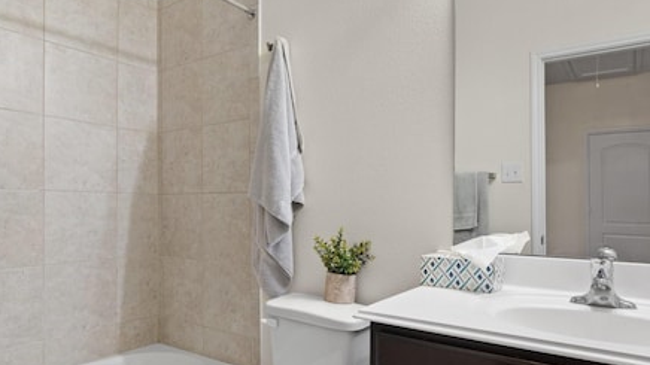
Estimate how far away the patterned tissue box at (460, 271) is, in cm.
137.6
